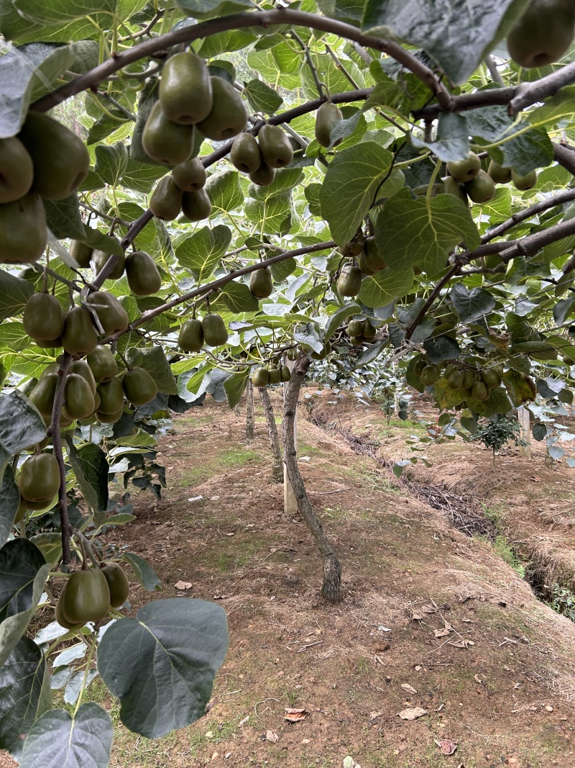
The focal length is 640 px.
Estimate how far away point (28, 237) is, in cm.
72.4
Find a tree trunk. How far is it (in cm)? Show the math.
Pixel: (300, 488)
Edge pixels: (297, 358), (330, 600)
Apparent span = √((330 − 297)² + (600 − 358)²) = 244 px
Real span ≈ 128.0 cm
Depth = focal length × real span / apparent span = 640 × 128.0 / 244 = 335.7 cm
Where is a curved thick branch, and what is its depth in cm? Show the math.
Pixel: (243, 24)
Edge pixels: (31, 106), (427, 67)
Apparent span = √((427 − 31)² + (106 − 67)²) = 398 px
Real span ≈ 45.9 cm
Depth = focal length × real span / apparent span = 640 × 45.9 / 398 = 73.8 cm
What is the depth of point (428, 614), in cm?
305.9
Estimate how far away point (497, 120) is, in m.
0.839
